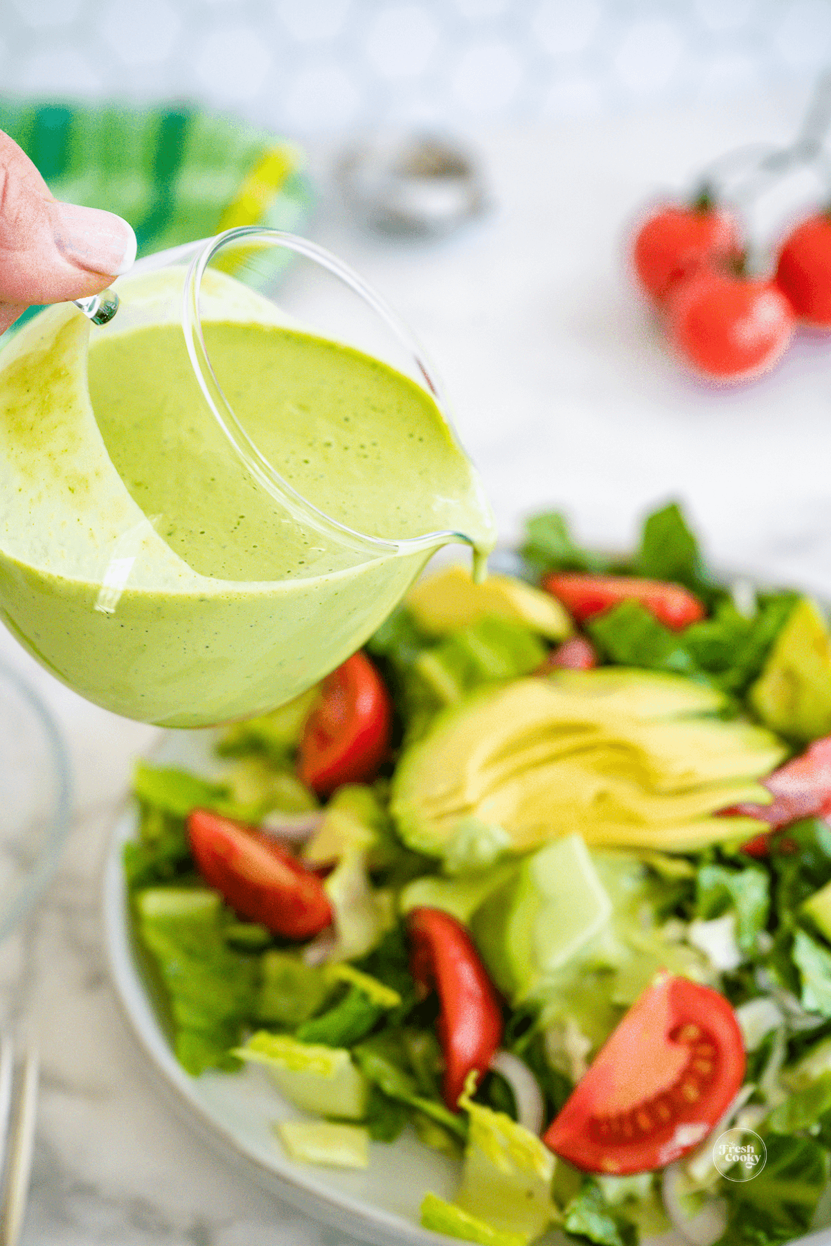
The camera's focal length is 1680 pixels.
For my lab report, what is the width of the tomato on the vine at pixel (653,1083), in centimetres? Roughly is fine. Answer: ~3 centimetres
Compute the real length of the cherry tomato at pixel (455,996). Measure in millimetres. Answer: ~44 millimetres
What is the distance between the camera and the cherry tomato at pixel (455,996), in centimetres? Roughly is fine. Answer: ~36 centimetres
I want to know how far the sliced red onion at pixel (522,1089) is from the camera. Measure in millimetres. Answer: ~361 millimetres
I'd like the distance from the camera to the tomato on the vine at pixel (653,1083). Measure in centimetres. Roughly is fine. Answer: ~35 centimetres
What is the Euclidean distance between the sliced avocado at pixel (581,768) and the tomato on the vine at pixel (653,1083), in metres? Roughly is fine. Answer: ~0.08 metres
